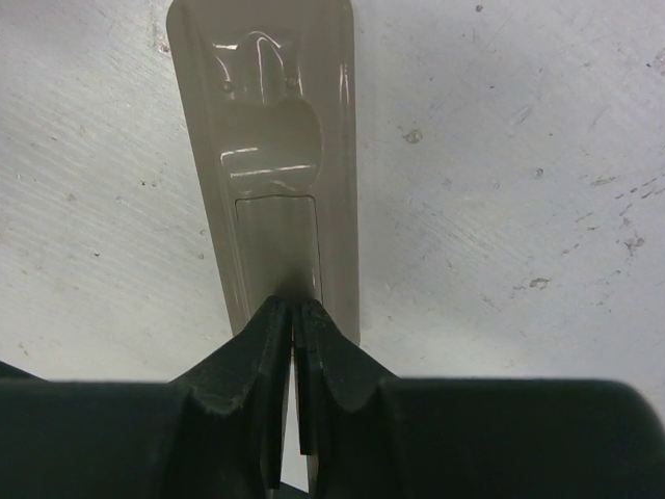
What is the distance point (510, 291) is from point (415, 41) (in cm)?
10.0

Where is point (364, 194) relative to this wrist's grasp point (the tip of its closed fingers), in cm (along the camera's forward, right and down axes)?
(0.8, 2.5, -3.7)

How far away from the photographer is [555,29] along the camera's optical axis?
5.10 inches

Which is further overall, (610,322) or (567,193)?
(610,322)

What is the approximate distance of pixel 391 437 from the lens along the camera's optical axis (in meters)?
0.035

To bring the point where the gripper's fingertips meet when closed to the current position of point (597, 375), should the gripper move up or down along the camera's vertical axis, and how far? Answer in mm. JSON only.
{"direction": "down", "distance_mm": 36}

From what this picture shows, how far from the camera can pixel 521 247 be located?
0.168 metres

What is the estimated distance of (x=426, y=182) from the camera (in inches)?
6.08

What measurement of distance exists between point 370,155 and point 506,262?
0.067 m

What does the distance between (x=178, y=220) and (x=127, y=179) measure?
0.023 meters

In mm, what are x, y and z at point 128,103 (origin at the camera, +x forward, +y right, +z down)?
(139, -65, -47)

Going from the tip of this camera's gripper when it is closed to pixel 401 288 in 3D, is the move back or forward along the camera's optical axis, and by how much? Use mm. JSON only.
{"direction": "forward", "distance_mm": 30}

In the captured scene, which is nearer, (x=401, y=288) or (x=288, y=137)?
(x=288, y=137)

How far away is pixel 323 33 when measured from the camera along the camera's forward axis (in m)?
0.116

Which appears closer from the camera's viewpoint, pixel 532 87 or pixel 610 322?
pixel 532 87

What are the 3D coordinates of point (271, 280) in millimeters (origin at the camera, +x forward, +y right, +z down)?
(148, -20, 10)

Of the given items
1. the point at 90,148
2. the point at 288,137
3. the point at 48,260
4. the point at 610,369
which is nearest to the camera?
the point at 288,137

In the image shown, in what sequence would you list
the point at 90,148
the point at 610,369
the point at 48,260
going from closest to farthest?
the point at 90,148, the point at 48,260, the point at 610,369

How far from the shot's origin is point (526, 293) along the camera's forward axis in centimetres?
18.0

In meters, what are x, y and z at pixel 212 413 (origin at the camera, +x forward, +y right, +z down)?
(0.042, -0.011, 0.015)

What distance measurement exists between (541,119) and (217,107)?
0.098m

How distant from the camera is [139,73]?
13.4 centimetres

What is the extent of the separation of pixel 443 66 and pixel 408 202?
0.045 meters

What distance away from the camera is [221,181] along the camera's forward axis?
0.437 feet

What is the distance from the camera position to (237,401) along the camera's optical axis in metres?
0.062

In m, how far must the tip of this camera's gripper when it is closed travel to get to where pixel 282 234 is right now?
0.024
